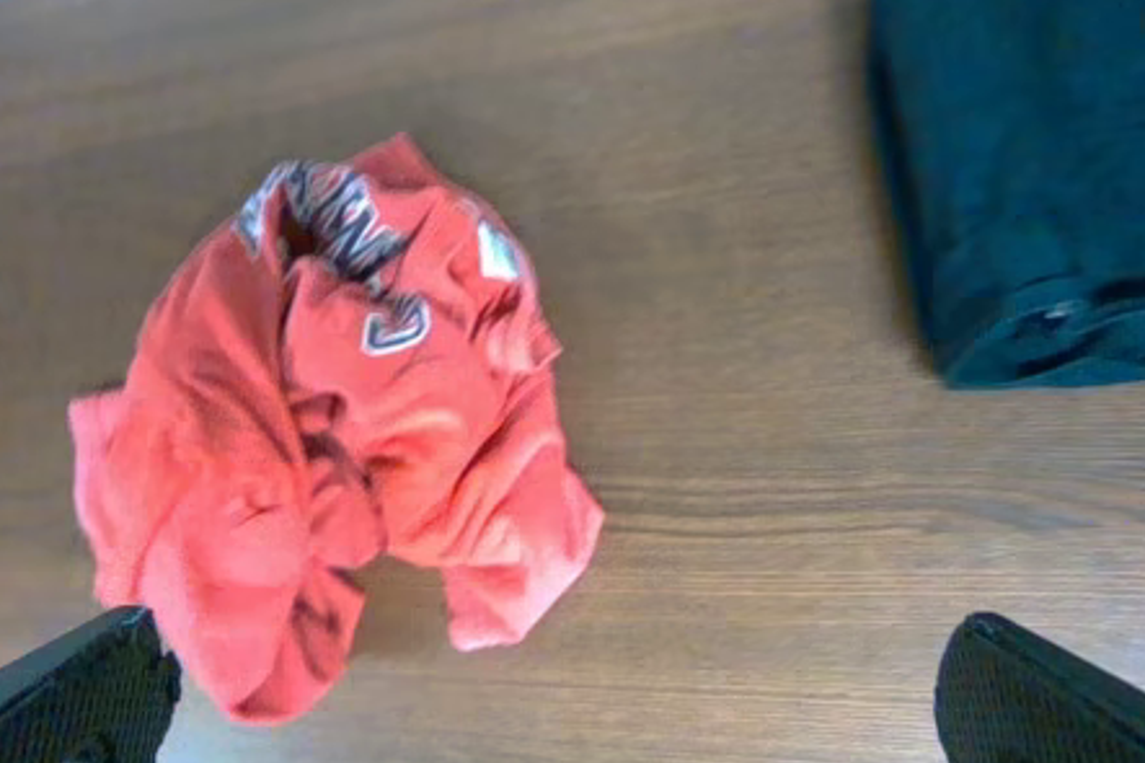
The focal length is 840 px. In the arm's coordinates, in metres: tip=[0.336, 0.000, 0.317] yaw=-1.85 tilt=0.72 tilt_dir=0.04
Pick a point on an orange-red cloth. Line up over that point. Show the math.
Orange-red cloth: at (321, 435)
Spot straight below the gripper: (734, 583)
Offset right in the picture: about -0.193 m
Offset up in the picture: about 0.068 m
Picture right, in the arm's axes = (cos(yaw), sin(yaw)) = (cos(-1.85), sin(-1.85)) = (-0.276, -0.961)
Picture up, in the arm's axes = (-sin(yaw), cos(yaw)) = (0.961, -0.276)
Move = offset right * picture right + offset up * picture up = -0.193 * (-0.276, -0.961) + 0.068 * (0.961, -0.276) = (0.119, 0.167) m
Target = tip + move = (0.336, 0.000) + (0.119, 0.167) = (0.455, 0.167) m
Length of the move = sqrt(0.119^2 + 0.167^2) = 0.205 m
Lined up before the move (within 0.02 m)? 0.205 >= 0.02, so no
